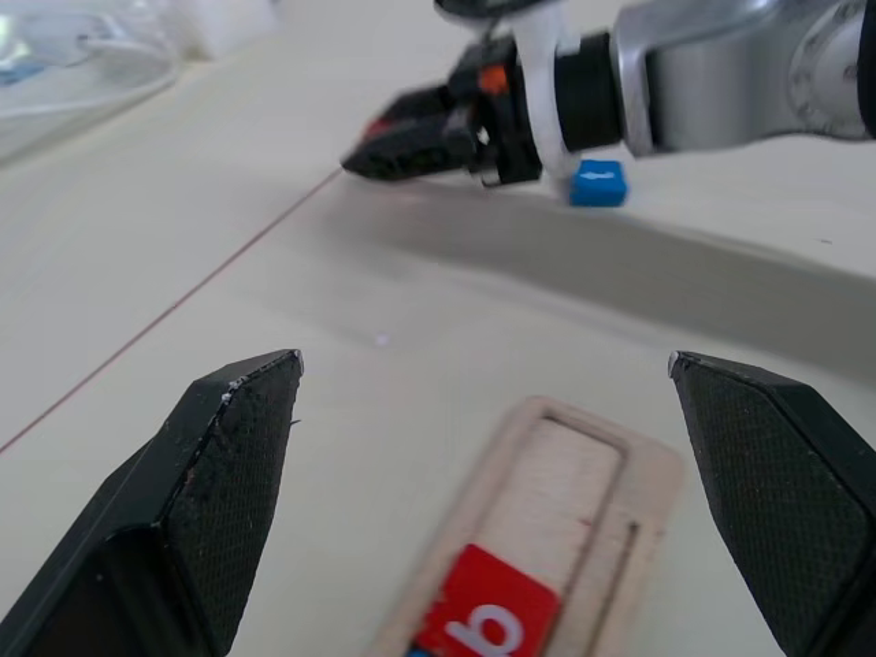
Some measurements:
Side to side, the width of the blue block is about 3 centimetres.
